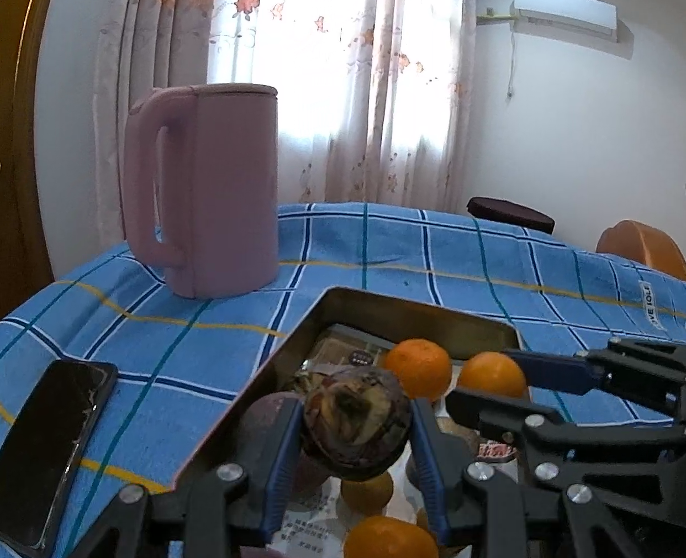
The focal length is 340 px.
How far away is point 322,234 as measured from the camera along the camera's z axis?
44.1cm

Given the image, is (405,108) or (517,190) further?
(517,190)

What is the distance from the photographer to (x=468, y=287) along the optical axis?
15.01 inches

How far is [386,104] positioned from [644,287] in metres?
1.39

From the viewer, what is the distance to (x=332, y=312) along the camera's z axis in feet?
0.88

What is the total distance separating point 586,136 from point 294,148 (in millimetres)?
2123

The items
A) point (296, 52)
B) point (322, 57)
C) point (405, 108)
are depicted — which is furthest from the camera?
point (405, 108)

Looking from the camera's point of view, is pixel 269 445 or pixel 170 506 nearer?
pixel 170 506

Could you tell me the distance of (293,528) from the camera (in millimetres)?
126

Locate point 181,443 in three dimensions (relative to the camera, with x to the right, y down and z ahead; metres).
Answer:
(-0.096, 0.093, 0.164)

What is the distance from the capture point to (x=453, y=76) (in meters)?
1.91

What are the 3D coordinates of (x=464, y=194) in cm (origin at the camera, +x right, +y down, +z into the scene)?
(95.7, -70.0, 253.1)

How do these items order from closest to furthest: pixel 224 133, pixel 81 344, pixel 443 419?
pixel 443 419 < pixel 81 344 < pixel 224 133

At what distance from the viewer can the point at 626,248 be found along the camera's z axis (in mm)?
1227

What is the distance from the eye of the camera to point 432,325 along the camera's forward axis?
25.1 cm

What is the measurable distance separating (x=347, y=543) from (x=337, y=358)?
0.503 ft

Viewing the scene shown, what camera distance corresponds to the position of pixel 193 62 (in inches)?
28.58

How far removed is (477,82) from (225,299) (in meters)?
2.69

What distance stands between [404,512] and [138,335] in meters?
0.25

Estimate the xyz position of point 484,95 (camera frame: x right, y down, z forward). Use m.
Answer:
(1.067, -1.470, 2.189)

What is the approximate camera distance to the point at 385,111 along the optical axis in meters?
1.47

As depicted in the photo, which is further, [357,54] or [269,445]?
[357,54]

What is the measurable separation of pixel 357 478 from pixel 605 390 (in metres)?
0.12
